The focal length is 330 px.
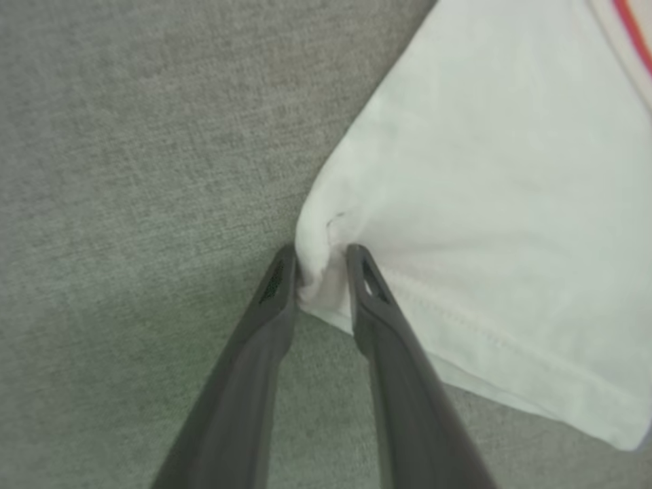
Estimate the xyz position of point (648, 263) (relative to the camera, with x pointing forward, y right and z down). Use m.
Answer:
(0.106, 0.103, 0.006)

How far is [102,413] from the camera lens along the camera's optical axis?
97mm

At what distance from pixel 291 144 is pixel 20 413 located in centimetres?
11.6

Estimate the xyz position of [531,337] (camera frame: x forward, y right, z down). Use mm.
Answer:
(106, 64, 29)

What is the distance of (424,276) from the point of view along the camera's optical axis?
99 millimetres

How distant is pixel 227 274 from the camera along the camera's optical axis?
0.09m

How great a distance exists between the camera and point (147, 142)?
0.08 m

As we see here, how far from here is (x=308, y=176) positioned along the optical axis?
85 mm

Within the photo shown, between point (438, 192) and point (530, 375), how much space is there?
0.222 ft

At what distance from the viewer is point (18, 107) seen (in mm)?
76

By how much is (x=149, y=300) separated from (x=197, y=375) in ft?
0.09

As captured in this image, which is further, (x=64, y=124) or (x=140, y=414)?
(x=140, y=414)

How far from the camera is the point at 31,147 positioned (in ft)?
0.26

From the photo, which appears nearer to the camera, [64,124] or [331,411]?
[64,124]

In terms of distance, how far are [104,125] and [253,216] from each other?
43mm

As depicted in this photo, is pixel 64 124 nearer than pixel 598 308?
Yes

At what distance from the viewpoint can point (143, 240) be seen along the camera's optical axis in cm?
8.5

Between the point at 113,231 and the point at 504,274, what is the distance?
112mm

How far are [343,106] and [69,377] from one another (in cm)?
10.9

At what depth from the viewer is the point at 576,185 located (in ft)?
0.32

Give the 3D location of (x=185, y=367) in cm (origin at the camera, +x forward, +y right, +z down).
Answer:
(9.5, -4.1, 3.6)
